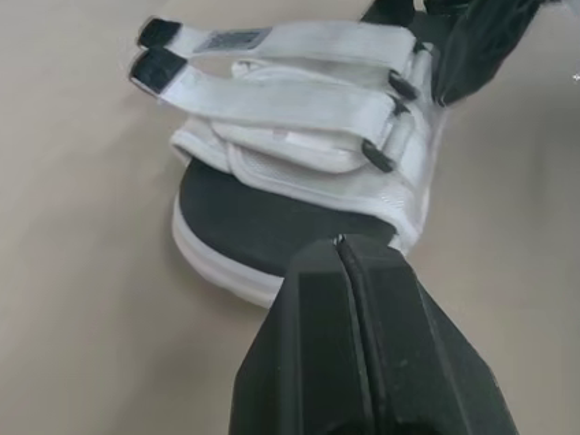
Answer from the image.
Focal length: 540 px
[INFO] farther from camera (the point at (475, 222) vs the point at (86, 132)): The point at (86, 132)
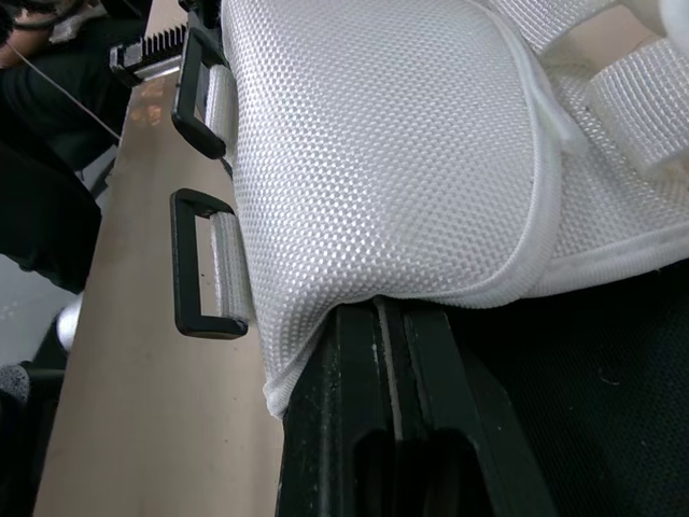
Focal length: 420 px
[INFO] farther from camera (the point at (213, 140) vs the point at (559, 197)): The point at (213, 140)
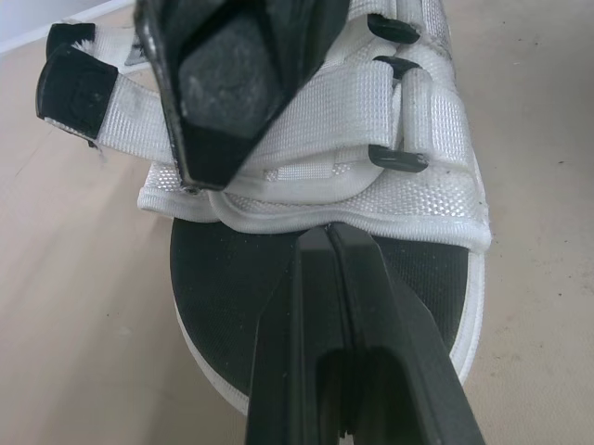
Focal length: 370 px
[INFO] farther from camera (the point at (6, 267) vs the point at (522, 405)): The point at (6, 267)
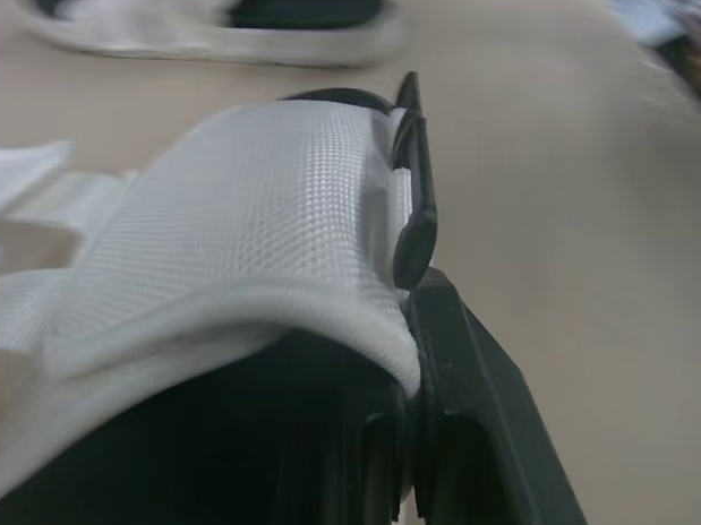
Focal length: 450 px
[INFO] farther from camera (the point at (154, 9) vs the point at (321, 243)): The point at (154, 9)
